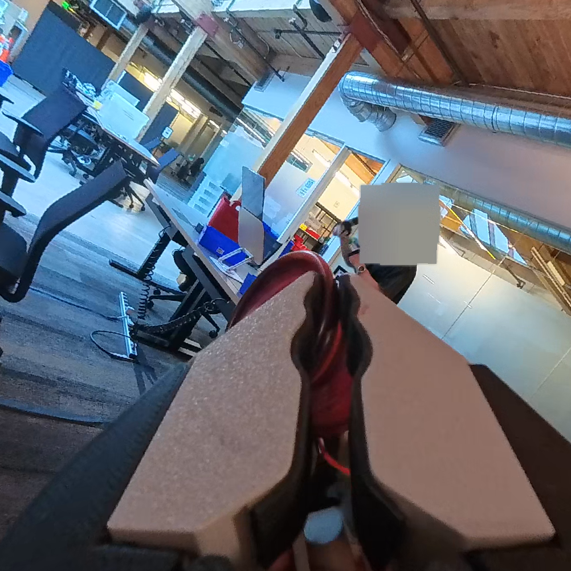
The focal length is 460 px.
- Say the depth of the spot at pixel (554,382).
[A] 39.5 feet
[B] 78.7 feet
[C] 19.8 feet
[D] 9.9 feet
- [D] 9.9 feet
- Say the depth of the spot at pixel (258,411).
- 0.3 feet
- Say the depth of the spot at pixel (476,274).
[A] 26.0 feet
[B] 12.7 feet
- [B] 12.7 feet
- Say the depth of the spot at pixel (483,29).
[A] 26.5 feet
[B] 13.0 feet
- [B] 13.0 feet
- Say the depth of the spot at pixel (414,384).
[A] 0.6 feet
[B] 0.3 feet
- [B] 0.3 feet
